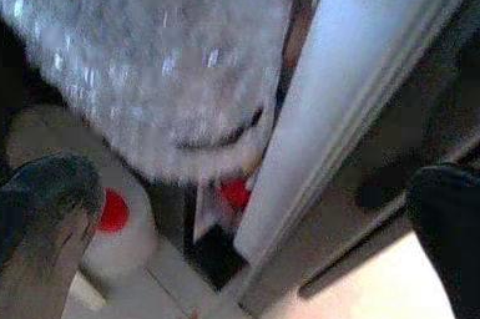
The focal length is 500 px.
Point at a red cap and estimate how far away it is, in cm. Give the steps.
Pixel: (115, 211)
Endpoints: (111, 232), (119, 194)
Size in pixels = sqrt((119 - 111)^2 + (232 - 194)^2) = 39 px
Real size: about 4.2 cm
Depth = focal length * real size / size in pixels = 500 * 4.2 / 39 = 53.8 cm
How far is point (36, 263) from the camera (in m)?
0.073
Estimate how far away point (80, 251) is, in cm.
9.7
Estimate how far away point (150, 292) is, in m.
0.729
